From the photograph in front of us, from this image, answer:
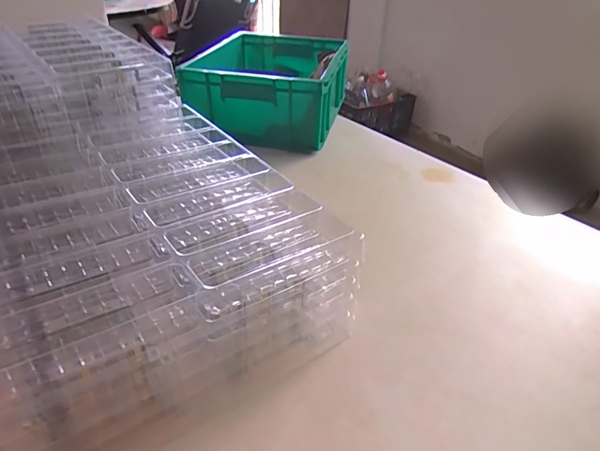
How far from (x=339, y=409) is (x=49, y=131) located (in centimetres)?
53.0

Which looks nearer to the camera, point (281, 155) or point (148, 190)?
point (148, 190)

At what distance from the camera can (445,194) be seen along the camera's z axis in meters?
0.801

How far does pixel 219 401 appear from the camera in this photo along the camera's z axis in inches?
16.65

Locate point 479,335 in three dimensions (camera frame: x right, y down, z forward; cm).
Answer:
(20.9, 12.8, 50.7)

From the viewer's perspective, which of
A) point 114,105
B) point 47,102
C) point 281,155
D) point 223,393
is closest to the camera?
point 223,393

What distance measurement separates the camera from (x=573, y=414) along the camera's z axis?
42.6 cm

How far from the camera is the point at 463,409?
0.427 meters

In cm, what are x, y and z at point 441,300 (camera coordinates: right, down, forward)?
(18.0, 9.5, 55.5)

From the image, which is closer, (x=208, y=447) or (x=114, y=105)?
(x=208, y=447)

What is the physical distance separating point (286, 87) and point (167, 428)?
661mm

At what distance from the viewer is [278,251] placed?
0.462m

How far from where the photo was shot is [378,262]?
23.68 inches

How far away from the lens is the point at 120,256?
422 mm

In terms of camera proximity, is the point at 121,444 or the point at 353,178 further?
the point at 353,178

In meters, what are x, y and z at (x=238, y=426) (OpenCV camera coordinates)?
(-0.057, 0.185, 0.402)

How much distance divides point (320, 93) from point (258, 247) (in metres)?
0.488

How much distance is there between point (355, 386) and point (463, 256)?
29.0cm

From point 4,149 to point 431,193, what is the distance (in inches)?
25.98

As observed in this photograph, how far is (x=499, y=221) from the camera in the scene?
2.412 ft

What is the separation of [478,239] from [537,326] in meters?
0.187

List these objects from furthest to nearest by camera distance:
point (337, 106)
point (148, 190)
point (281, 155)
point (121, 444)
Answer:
1. point (337, 106)
2. point (281, 155)
3. point (148, 190)
4. point (121, 444)

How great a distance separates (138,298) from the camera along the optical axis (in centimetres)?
38.8
